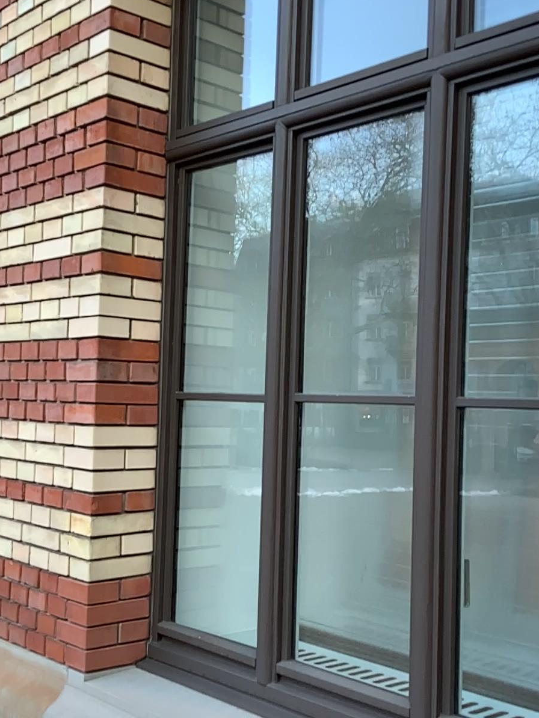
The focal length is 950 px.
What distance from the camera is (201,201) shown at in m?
3.45

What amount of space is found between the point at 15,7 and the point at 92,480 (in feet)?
6.09

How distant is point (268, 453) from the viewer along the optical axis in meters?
2.75

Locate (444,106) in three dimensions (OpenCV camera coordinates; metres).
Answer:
(0.43, -0.62, 2.36)

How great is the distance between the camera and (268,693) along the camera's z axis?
8.76 ft

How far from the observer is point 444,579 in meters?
2.31

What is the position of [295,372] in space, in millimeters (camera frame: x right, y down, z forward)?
(76, 40, 2779)

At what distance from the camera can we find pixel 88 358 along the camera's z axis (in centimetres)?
311

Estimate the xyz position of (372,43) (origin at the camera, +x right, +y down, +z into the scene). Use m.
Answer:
(0.38, -1.16, 3.51)

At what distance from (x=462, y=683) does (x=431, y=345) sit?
3.24ft

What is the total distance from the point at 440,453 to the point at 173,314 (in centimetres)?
124

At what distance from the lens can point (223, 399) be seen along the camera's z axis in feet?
11.3

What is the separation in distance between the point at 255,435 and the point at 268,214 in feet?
3.20

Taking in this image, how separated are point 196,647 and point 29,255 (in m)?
1.50

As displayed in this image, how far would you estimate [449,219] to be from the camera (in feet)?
7.61

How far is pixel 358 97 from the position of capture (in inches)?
101

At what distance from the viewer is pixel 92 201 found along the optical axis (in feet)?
10.4
